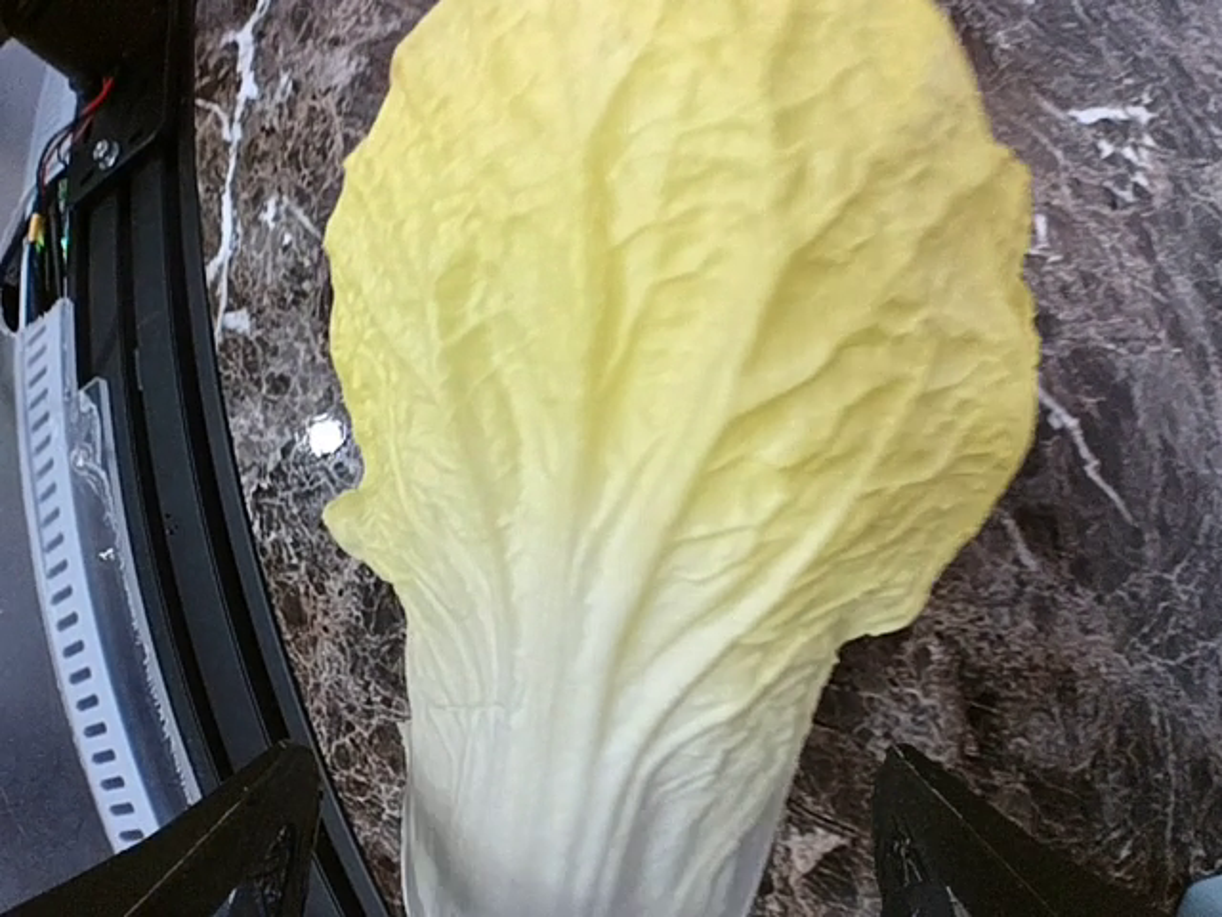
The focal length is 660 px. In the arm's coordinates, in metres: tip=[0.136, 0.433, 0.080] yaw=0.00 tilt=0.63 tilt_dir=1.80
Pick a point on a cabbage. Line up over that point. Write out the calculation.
Cabbage: at (669, 440)
Where the gripper would land: (596, 792)
Gap right in the picture ≈ 0.014 m
Gap up in the picture ≈ 0.050 m
Picture right, in the arm's axes = (cos(yaw), sin(yaw)) = (cos(0.00), sin(0.00)) = (1.000, 0.000)
Picture up, in the arm's axes = (-sin(yaw), cos(yaw)) = (0.000, 1.000)
Move = gap right × picture right + gap up × picture up = 0.014 × (1.000, 0.000) + 0.050 × (0.000, 1.000) = (0.014, 0.050) m
Target = tip + move = (0.136, 0.433) + (0.014, 0.050) = (0.150, 0.483) m
Distance to move = √(0.014² + 0.050²) = 0.052 m
Already lined up (within 0.02 m)? 0.052 ≥ 0.02, so no
